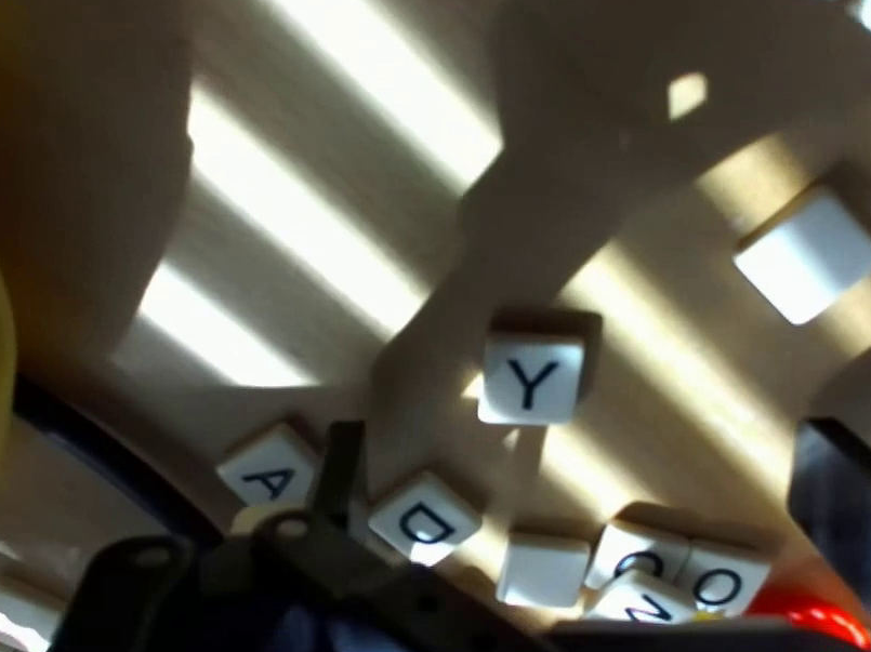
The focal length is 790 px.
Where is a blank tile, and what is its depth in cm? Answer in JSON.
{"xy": [542, 570], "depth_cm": 17.8}
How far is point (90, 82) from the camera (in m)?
0.13
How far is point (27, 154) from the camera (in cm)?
13.9
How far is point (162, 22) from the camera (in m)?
0.13
